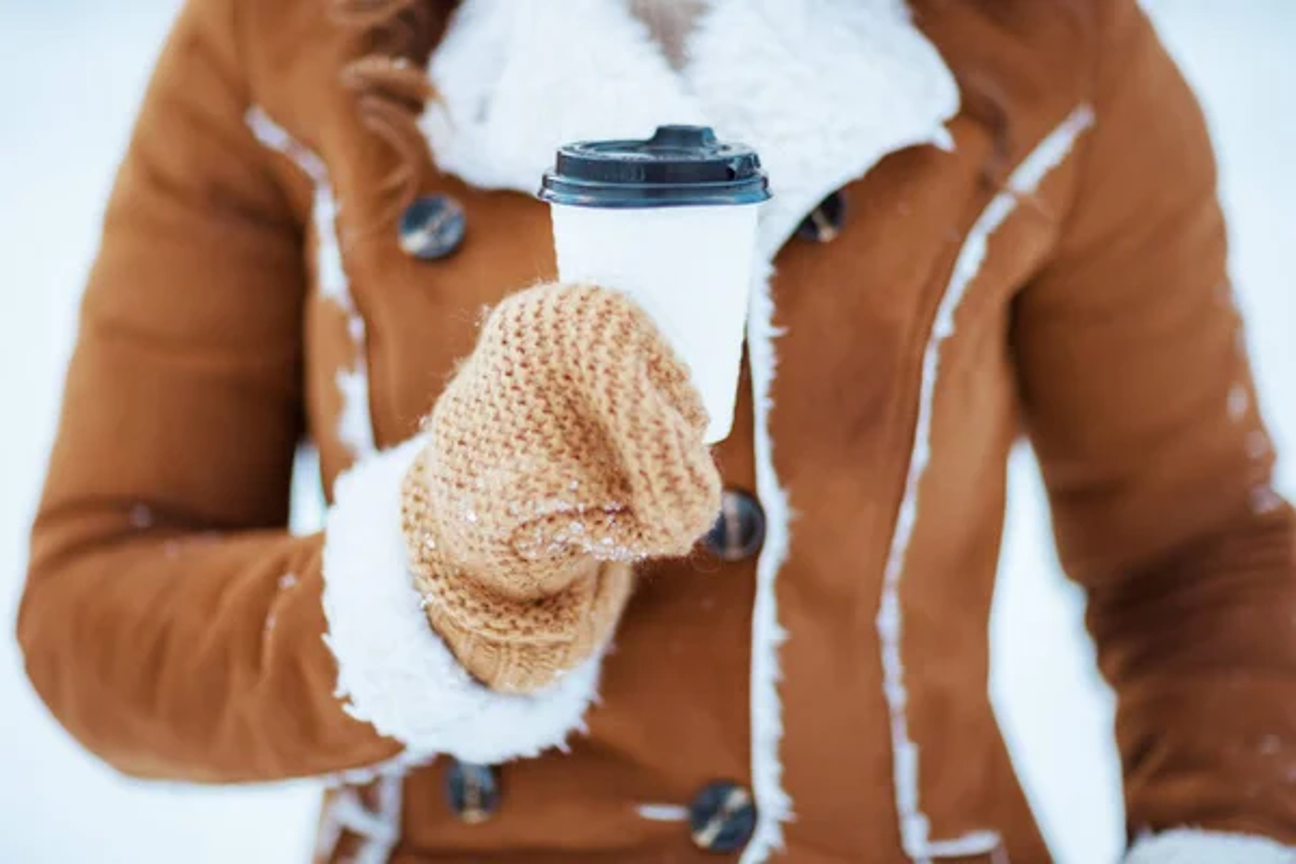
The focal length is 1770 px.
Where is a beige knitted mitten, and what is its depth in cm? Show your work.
Location: (554, 480)
Endpoints: (484, 679), (618, 294)
Apparent size = √((618 − 484)² + (679 − 294)²) = 408 px
True size ≈ 16.9 cm
Distance = focal length × true size ÷ apparent size = 1770 × 16.9 ÷ 408 = 73.3 cm
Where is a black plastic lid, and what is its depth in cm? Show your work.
Location: (657, 171)
Endpoints: (545, 176), (763, 171)
Apparent size = √((763 − 545)² + (176 − 171)²) = 218 px
True size ≈ 8.6 cm
Distance = focal length × true size ÷ apparent size = 1770 × 8.6 ÷ 218 = 69.8 cm
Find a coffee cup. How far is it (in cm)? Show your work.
Location: (668, 243)
Endpoints: (614, 141), (731, 428)
Apparent size = √((731 − 614)² + (428 − 141)²) = 310 px
True size ≈ 12.5 cm
Distance = focal length × true size ÷ apparent size = 1770 × 12.5 ÷ 310 = 71.4 cm
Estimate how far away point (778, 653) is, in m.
0.94
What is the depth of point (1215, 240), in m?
1.00
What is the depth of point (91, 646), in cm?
91.4
